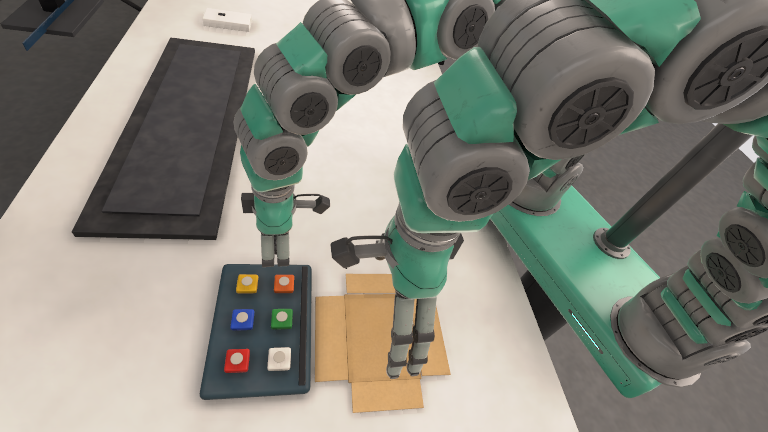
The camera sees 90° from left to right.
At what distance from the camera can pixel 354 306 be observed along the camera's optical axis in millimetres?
793

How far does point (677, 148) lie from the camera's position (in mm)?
3060

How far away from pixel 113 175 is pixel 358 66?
2.461 ft

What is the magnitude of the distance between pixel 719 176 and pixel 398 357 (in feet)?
11.82

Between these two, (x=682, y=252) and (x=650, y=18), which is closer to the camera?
(x=650, y=18)

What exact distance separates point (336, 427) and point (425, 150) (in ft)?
1.89

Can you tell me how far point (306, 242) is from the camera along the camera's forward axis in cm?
87.7

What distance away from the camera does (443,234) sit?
30.7 cm

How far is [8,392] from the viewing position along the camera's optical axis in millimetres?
592

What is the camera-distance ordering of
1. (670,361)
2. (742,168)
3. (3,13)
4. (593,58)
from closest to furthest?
(593,58) → (670,361) → (3,13) → (742,168)

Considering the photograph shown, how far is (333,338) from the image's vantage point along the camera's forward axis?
2.426 feet

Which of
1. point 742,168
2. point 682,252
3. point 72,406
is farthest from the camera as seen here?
point 742,168

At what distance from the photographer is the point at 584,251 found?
89.1 cm

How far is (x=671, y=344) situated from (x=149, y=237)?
102.9 cm

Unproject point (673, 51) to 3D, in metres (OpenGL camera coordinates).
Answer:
(0.149, 0.084, -0.196)

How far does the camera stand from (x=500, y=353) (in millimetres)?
792

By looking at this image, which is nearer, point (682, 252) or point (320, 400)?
point (320, 400)

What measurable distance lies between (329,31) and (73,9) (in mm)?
1405

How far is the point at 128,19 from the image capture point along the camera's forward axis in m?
2.73

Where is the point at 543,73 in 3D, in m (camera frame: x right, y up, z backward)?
(0.083, 0.074, -0.198)

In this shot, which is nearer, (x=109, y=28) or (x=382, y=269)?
(x=382, y=269)

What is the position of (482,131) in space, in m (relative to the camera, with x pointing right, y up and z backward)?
(0.057, 0.049, -0.221)

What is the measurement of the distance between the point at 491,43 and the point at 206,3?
165.9 centimetres
